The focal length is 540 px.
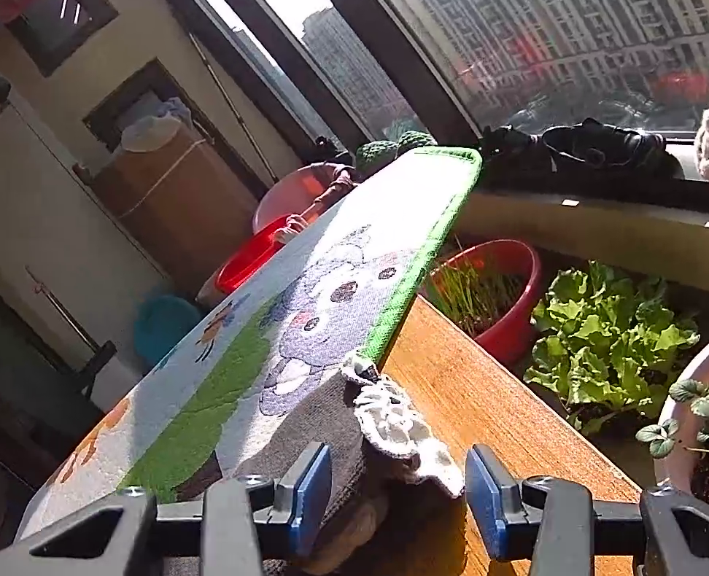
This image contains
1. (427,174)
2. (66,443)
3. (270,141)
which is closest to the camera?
(427,174)

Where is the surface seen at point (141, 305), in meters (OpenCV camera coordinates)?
(-0.943, 0.067, 2.298)

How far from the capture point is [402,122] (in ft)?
5.145

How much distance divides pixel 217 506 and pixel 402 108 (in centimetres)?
152.9

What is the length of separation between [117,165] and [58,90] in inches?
24.63

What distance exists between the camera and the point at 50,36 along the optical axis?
2030mm

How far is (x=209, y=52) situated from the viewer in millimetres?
2260

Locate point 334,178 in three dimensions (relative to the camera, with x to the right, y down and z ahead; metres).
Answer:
(-0.077, -0.405, 1.996)

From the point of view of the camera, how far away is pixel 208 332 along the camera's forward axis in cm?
48.5

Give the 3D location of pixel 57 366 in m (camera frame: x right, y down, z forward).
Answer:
(-1.372, 0.332, 2.231)

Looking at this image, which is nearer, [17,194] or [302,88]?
[302,88]

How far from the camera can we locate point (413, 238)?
0.353 m

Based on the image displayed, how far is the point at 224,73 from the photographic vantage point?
229.6cm

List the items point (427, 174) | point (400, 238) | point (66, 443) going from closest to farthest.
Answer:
point (400, 238), point (427, 174), point (66, 443)

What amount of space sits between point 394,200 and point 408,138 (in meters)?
1.038

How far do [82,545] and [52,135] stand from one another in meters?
2.504

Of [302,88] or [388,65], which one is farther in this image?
[302,88]

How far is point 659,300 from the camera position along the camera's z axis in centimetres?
66.3

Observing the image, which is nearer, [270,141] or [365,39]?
[365,39]

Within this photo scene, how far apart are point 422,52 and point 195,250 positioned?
1320 mm

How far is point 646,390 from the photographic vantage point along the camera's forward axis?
1.974 feet

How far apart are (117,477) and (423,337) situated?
0.973 feet

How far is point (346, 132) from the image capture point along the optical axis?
1.820 metres
